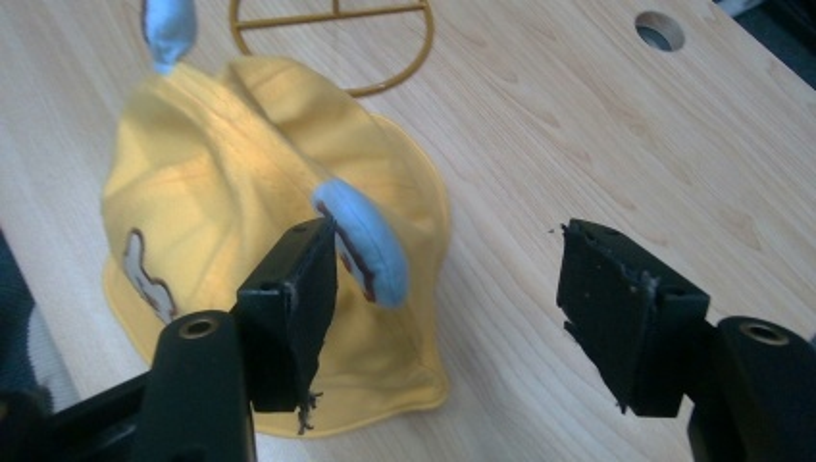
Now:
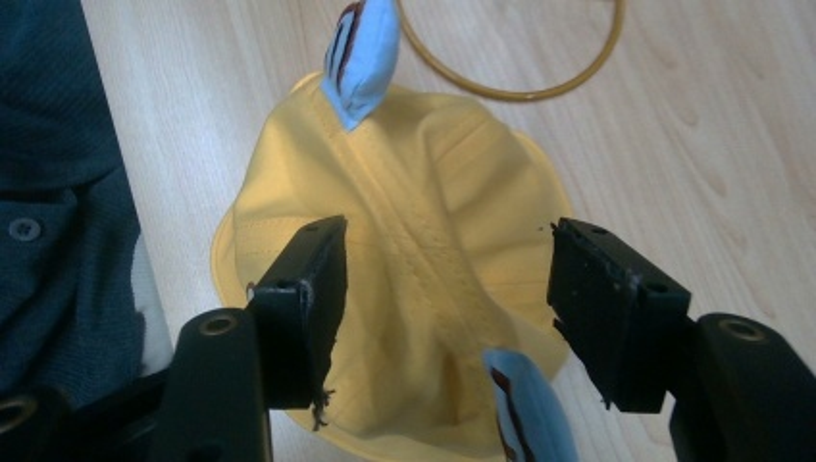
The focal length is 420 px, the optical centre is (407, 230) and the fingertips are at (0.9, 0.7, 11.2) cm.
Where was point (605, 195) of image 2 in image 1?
[461, 148]
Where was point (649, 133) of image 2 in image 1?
[482, 95]
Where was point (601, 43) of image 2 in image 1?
[422, 41]
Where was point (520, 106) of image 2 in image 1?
[369, 98]
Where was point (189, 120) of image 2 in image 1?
[65, 175]
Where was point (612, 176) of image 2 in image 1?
[463, 132]
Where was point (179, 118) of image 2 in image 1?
[55, 176]
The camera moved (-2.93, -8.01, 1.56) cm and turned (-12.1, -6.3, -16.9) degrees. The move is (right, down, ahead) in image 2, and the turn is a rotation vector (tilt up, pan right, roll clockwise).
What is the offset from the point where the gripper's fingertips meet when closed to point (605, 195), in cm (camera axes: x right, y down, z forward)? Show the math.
Match in image 1: (461, 148)
Lens distortion: small
Without the rotation = (461, 148) rotated by (12.1, 6.3, 16.9) degrees = (551, 77)
Disparity in y = 77 − 195 = -118 px
Pixels from centre = 77 − 230 = -153 px
Depth = (focal length × move down − pixels from centre × move ahead) ÷ disparity = (420 × (-8.01) − (-153) × 1.56) ÷ (-118) = (-3364.2 − (-238.68)) ÷ (-118) = -3125.52 ÷ (-118) = 26.5 cm
Right of the camera = (x − centre x) × depth ÷ focal length = (605 − 407) × 26.5 ÷ 420 = 12.5 cm
Down from the camera = (y − centre y) × depth ÷ focal length = (195 − 230) × 26.5 ÷ 420 = -2.2 cm
From the fingertips = (right, down, depth) − fingertips = (12.5, -2.2, 26.5) − (0.9, 0.7, 11.2) = (11.6, -2.9, 15.3) cm
Would closing now pinch that exact spot? no
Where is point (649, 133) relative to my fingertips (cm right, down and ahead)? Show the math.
Match in image 1: (482, 95)
Lens distortion: small
Without the rotation = (482, 95) rotated by (12.1, 6.3, 16.9) degrees = (595, 23)
Disparity in y = 23 − 133 = -110 px
Pixels from centre = 23 − 230 = -207 px
Depth = (focal length × move down − pixels from centre × move ahead) ÷ disparity = (420 × (-8.01) − (-207) × 1.56) ÷ (-110) = (-3364.2 − (-322.92)) ÷ (-110) = -3041.28 ÷ (-110) = 27.6 cm
Right of the camera ≈ 16.1 cm
Down from the camera ≈ -6.4 cm
From the fingertips = (right, down, depth) − fingertips = (16.1, -6.4, 27.6) − (0.9, 0.7, 11.2) = (15.2, -7.1, 16.4) cm
Would closing now pinch that exact spot? no
